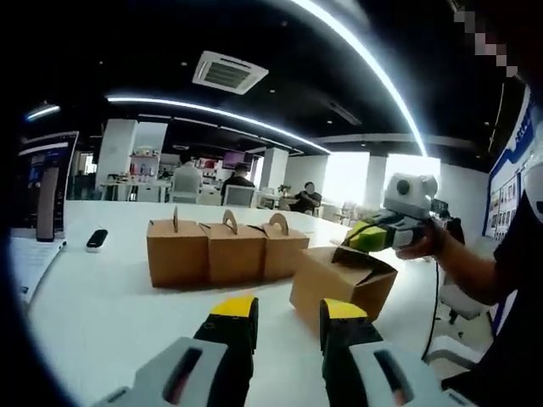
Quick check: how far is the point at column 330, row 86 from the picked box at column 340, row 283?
Roughly 2.94 m.
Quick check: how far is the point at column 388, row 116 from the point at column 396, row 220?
Roughly 3.46 m.
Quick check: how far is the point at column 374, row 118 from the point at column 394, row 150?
Roughly 1.36 m.
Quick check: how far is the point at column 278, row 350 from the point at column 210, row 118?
Roughly 4.87 m.
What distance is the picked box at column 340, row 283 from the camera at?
Roughly 0.16 m.
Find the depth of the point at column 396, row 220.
Roughly 0.23 m.
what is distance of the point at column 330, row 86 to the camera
Roughly 2.14 m.
